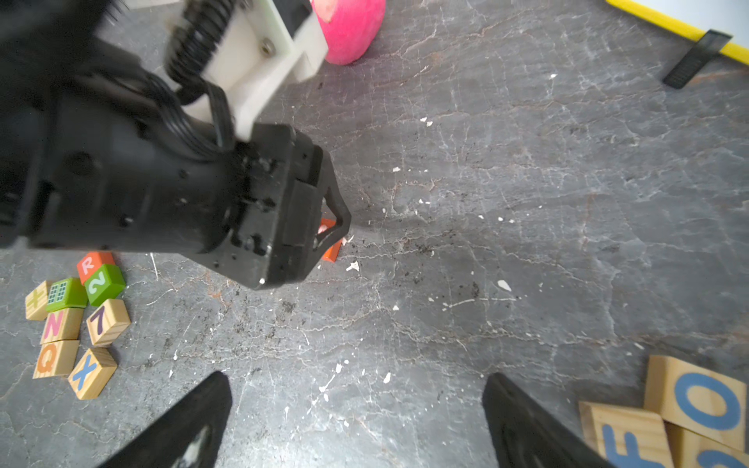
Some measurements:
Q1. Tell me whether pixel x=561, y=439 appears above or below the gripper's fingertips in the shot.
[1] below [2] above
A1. 1

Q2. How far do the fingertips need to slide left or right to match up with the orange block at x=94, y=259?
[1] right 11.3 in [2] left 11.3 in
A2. 2

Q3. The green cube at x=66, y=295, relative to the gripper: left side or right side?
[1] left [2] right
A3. 1

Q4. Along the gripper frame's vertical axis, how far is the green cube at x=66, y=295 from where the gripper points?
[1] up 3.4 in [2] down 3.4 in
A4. 2

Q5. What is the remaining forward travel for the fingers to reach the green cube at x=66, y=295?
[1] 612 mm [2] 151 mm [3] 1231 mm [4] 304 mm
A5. 2

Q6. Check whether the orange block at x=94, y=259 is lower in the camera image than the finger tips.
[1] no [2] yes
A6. 1

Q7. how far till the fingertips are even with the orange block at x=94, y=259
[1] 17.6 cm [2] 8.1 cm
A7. 1

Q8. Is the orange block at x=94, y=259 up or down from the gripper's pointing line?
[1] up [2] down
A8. 2

